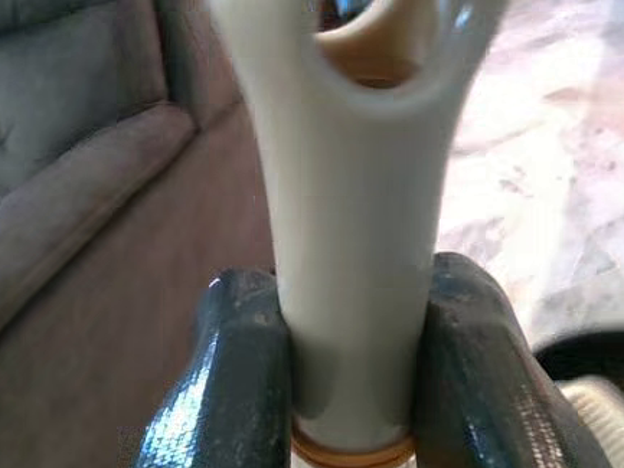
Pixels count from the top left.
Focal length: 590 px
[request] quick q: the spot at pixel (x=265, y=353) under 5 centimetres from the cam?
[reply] No.
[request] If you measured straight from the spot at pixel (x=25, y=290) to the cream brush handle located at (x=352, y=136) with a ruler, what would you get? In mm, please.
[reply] 830
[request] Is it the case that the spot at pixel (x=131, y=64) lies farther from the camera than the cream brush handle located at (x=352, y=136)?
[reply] Yes.
